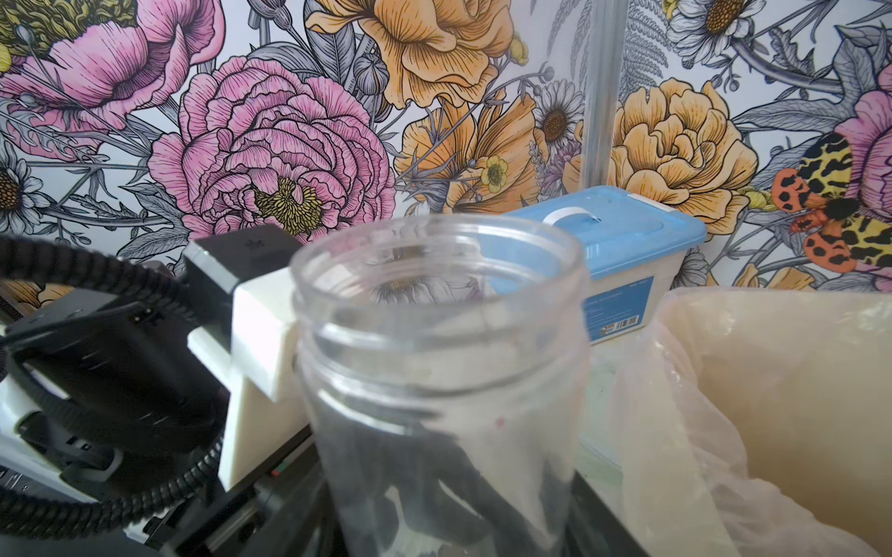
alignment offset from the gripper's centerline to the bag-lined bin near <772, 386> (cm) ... 26.5 to the right, 8.6 down
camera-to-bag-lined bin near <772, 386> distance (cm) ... 24.8
